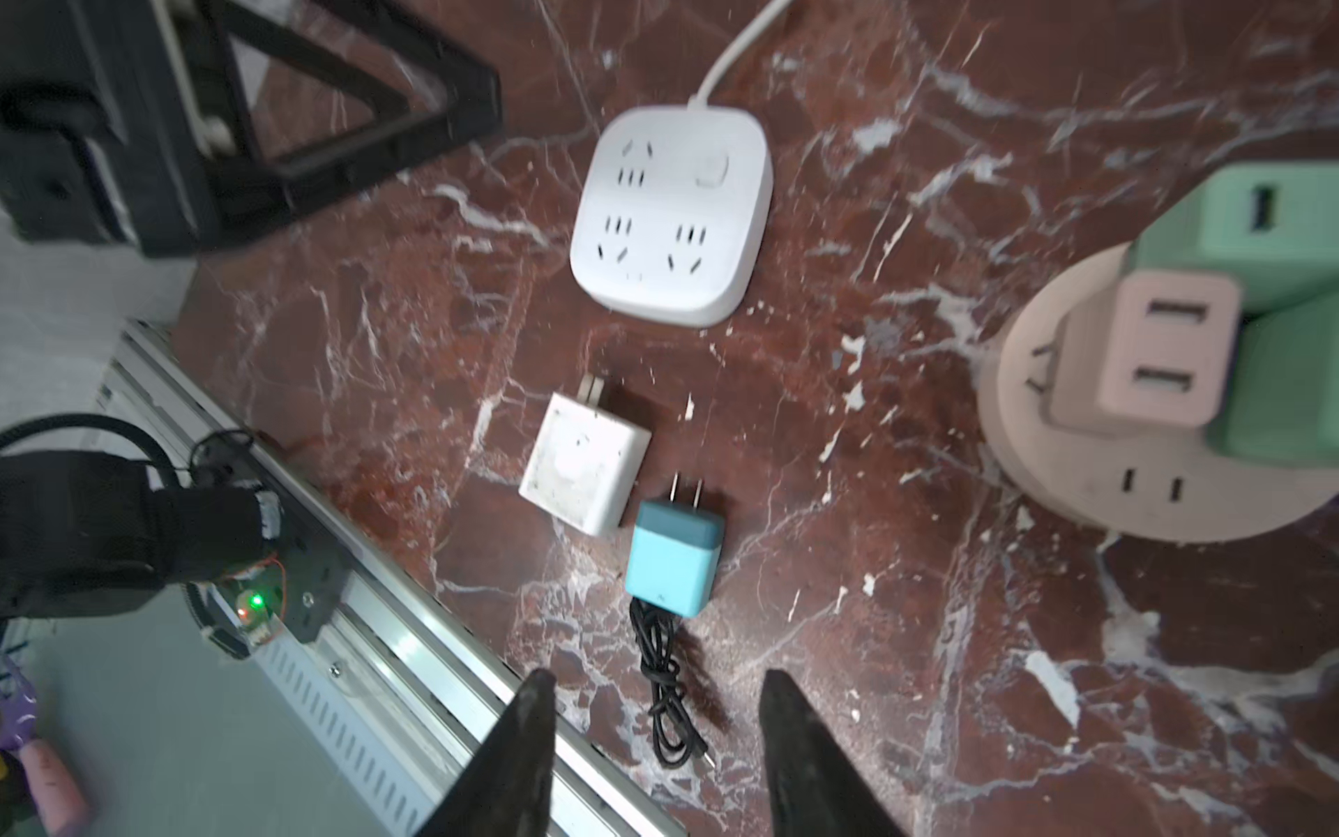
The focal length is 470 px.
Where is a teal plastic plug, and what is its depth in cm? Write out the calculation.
Position in the image: (681, 533)
Endpoints: (633, 535), (719, 554)
Span in the image = √((719 - 633)² + (554 - 535)²) = 88 px
Real span ≈ 4.3 cm
Distance = focal length · real span / span in the image = 470 · 4.3 / 88 = 23.0 cm
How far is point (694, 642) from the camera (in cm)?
24.6
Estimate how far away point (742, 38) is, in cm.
25.2
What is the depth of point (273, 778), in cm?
35.0
